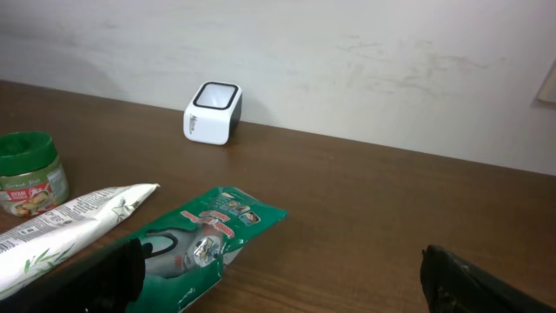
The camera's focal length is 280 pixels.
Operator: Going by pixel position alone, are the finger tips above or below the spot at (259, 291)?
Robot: above
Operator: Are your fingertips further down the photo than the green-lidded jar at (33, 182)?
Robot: yes
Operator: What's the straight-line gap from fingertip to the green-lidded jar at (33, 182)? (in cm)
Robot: 34.6
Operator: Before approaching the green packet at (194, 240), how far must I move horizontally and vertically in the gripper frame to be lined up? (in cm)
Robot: left 8.5, down 12.9
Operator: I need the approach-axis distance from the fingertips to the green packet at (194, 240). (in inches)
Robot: 6.1
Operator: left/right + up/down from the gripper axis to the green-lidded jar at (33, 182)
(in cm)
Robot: left 27.2, down 8.5
